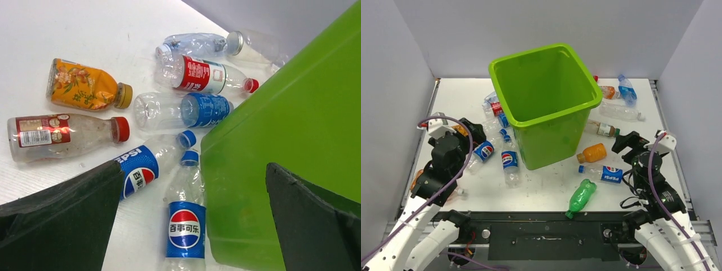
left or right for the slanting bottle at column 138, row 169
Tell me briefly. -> Easy: left.
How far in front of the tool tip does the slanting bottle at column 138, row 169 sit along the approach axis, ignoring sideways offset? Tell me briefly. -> Around 9.9 centimetres forward.
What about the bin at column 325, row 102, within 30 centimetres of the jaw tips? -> yes
